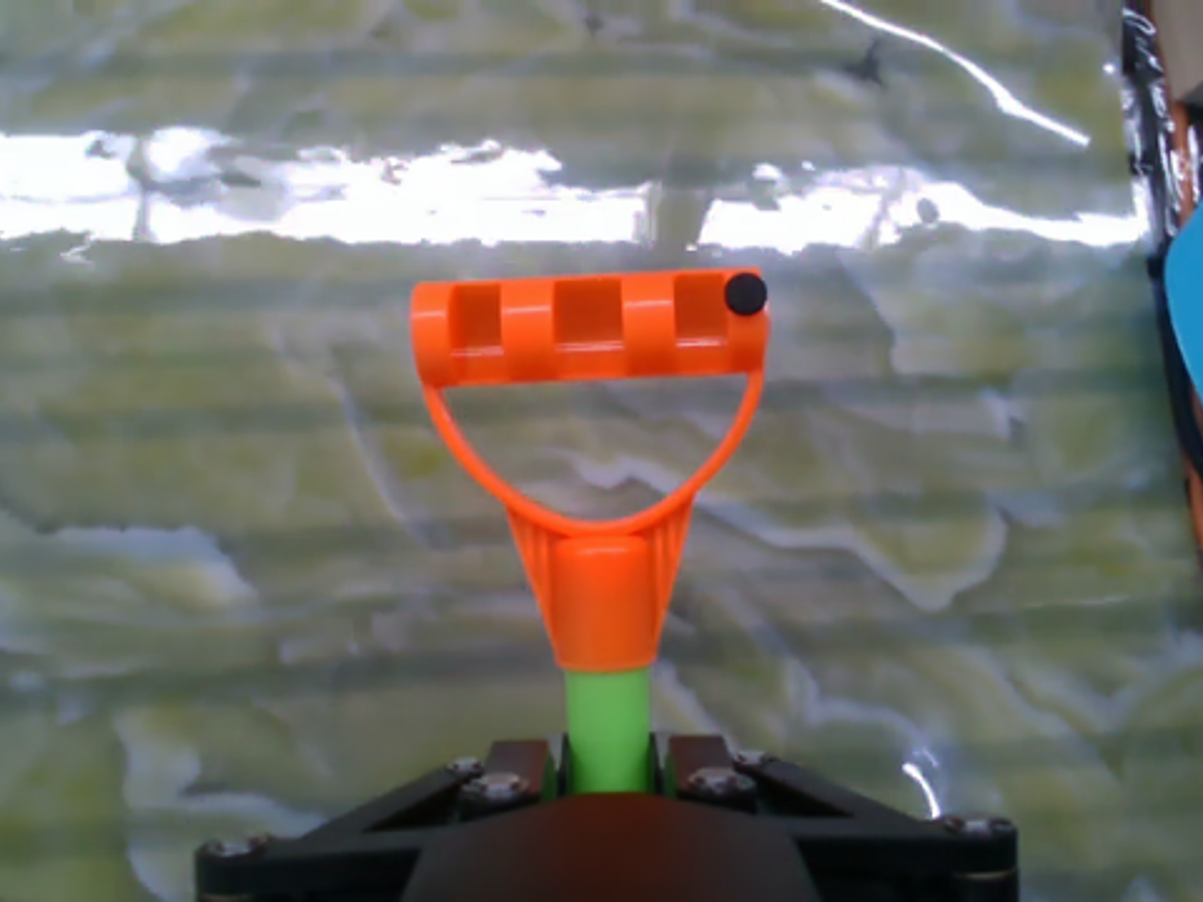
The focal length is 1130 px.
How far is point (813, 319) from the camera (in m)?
0.377
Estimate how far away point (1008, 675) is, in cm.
35.7
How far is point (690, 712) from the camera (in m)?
0.343
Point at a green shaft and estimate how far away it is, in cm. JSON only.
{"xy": [607, 697], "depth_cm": 15.0}
